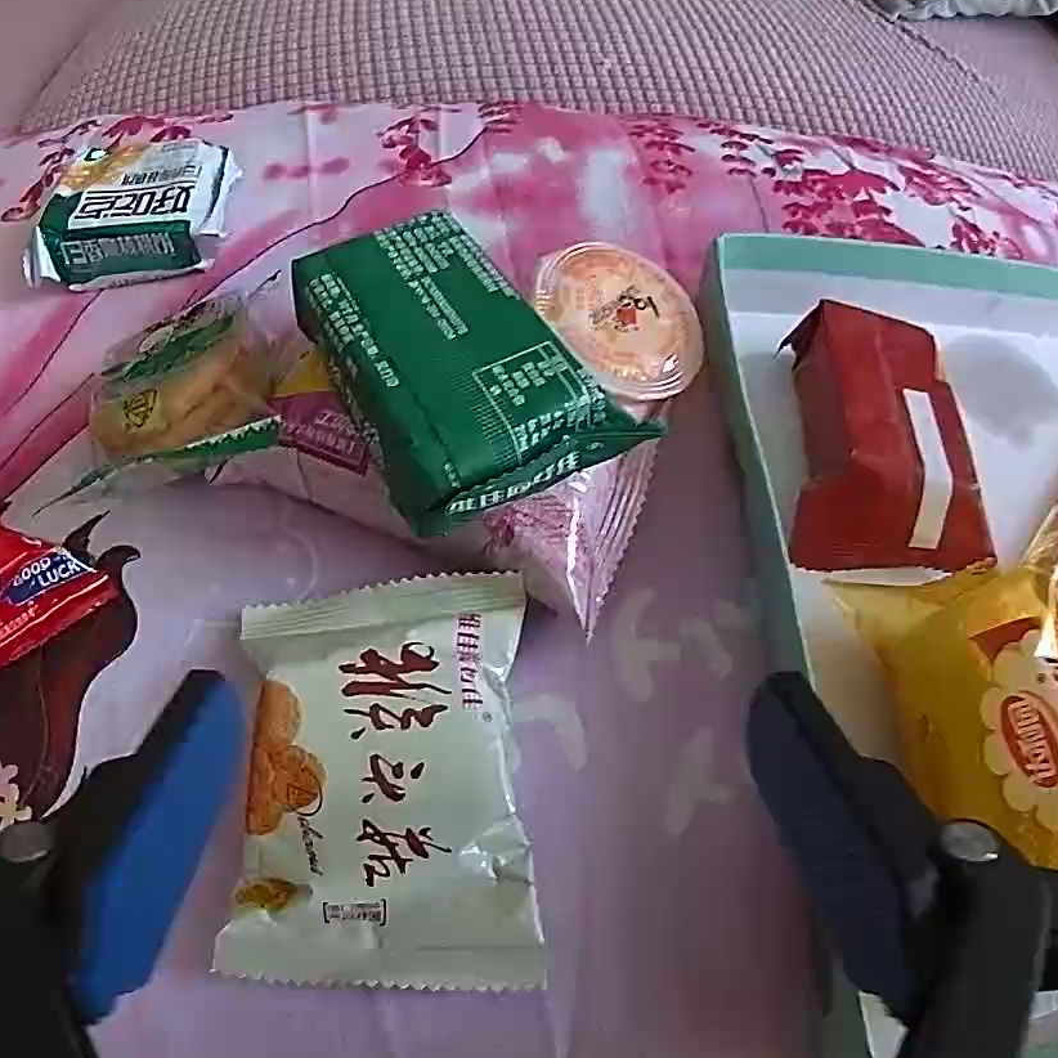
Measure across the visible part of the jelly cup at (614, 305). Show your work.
Actual span ≈ 4.8 cm
Opposite edges: (566, 248), (686, 388)
Span in pixels = √((686 - 566)² + (388 - 248)²) = 184 px
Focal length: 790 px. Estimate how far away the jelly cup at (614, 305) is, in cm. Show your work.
Depth = focal length · actual span / span in pixels = 790 · 4.8 / 184 = 20.6 cm
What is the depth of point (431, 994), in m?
0.14
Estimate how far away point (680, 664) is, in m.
0.18
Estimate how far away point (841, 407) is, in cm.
18.9
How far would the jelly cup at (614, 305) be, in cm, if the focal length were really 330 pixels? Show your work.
Depth = focal length · actual span / span in pixels = 330 · 4.8 / 184 = 8.6 cm
